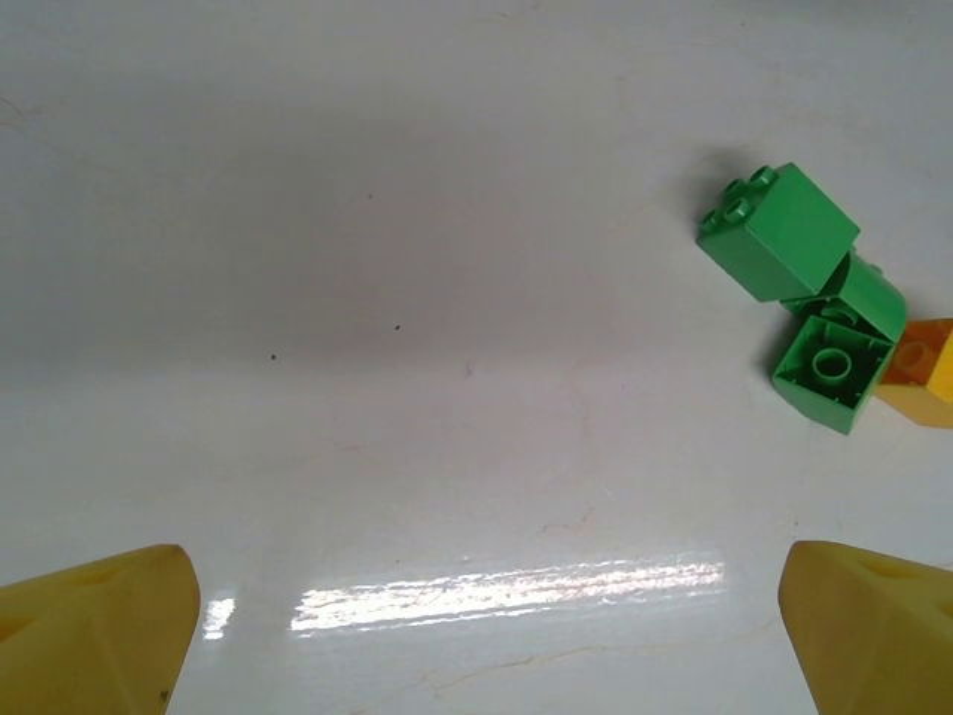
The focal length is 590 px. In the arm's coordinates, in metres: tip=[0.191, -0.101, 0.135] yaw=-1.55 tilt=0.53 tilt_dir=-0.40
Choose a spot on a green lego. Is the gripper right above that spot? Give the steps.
Green lego: at (776, 231)
Where the gripper would land: (409, 464)
Error right in the image ~ 0.128 m
Error up in the image ~ 0.081 m
Image right, in the arm's axes = (cos(yaw), sin(yaw)) = (cos(-1.55), sin(-1.55)) = (0.021, -1.000)
Image up, in the arm's axes = (-sin(yaw), cos(yaw)) = (1.000, 0.021)
Move = error right * image right + error up * image up = 0.128 * (0.021, -1.000) + 0.081 * (1.000, 0.021) = (0.084, -0.126) m
New position = tip + move = (0.191, -0.101) + (0.084, -0.126) = (0.275, -0.227) m
Length of the move = sqrt(0.084**2 + (-0.126)**2) = 0.151 m
Lined up (within 0.02 m)? 0.151 >= 0.02, so no
